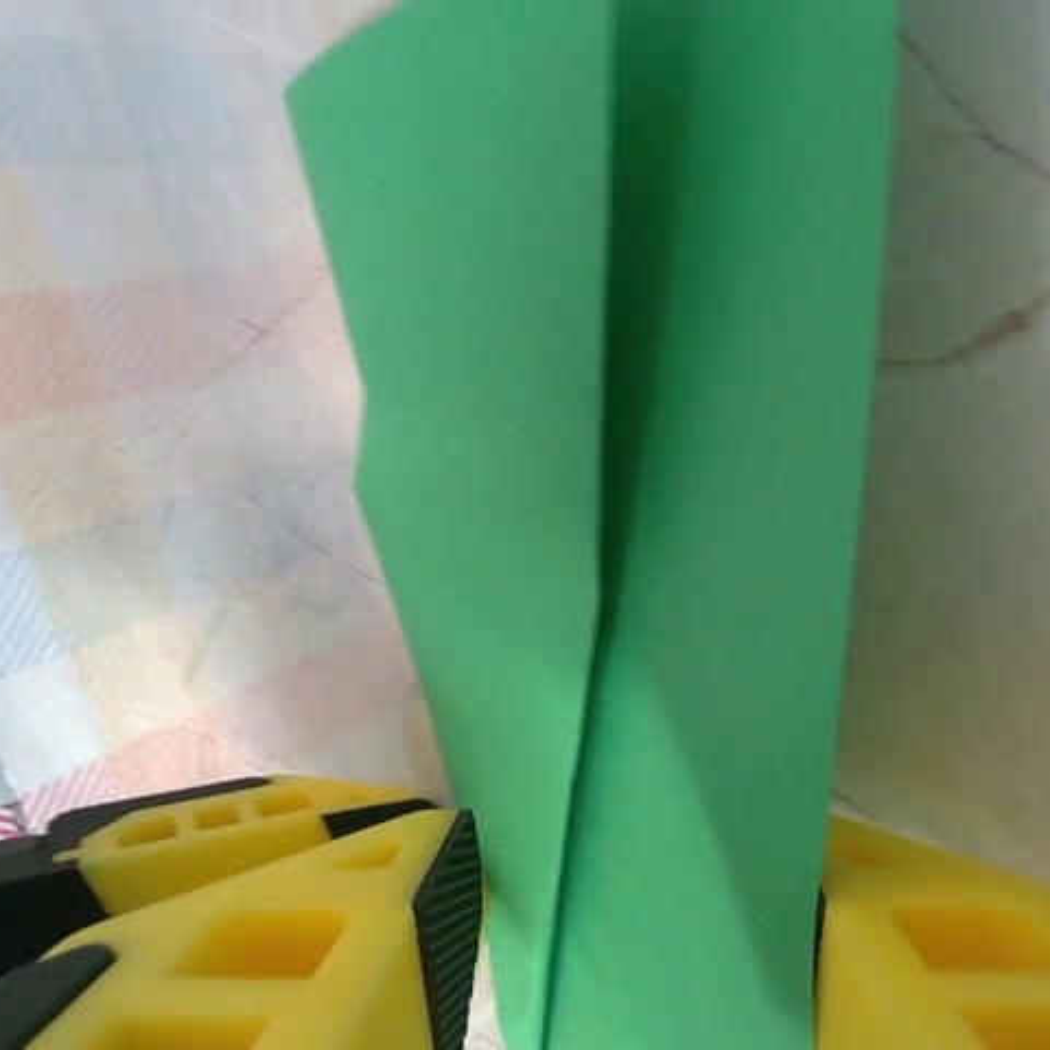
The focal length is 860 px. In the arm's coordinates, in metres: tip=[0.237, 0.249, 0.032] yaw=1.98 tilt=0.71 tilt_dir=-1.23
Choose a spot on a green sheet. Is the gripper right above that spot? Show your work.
Green sheet: at (528, 169)
Spot straight below the gripper: (668, 806)
Offset right in the image ≈ -0.023 m
Offset up in the image ≈ 0.069 m
Image right, in the arm's axes = (cos(yaw), sin(yaw)) = (cos(1.98), sin(1.98)) = (-0.398, 0.917)
Image up, in the arm's axes = (-sin(yaw), cos(yaw)) = (-0.917, -0.398)
Move = offset right × image right + offset up × image up = -0.023 × (-0.398, 0.917) + 0.069 × (-0.917, -0.398) = (-0.054, -0.049) m
Target = tip + move = (0.237, 0.249) + (-0.054, -0.049) = (0.183, 0.200) m
Distance to move = √((-0.054)² + (-0.049)²) = 0.073 m
Lined up (within 0.02 m)? 0.073 ≥ 0.02, so no
